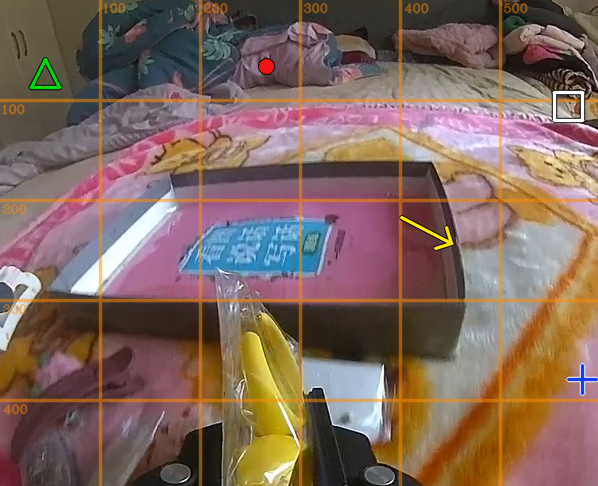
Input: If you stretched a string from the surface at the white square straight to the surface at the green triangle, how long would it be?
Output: 123.2 inches
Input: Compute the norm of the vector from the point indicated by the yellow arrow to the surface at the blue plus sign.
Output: 5.1 inches
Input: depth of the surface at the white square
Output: 46.8 inches
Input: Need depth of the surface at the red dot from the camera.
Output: 51.1 inches
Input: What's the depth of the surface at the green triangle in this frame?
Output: 87.9 inches
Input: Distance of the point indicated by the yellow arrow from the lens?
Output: 10.3 inches
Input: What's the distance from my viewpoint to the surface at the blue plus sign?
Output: 6.9 inches
